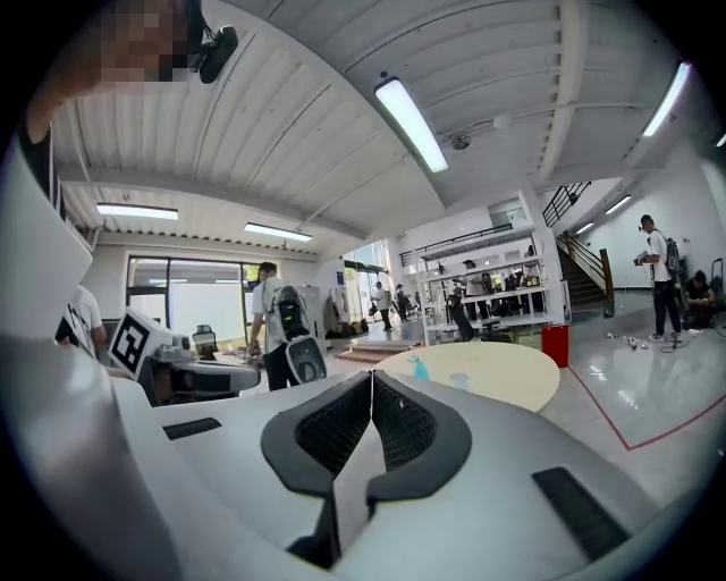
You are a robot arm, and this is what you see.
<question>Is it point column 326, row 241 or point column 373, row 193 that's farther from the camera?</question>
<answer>point column 326, row 241</answer>
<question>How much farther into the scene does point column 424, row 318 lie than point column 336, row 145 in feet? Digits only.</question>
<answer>4</answer>
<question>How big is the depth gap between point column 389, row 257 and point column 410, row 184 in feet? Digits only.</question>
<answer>12</answer>
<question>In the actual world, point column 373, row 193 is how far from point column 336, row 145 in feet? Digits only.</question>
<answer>4</answer>
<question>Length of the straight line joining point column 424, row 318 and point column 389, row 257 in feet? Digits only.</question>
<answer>12</answer>
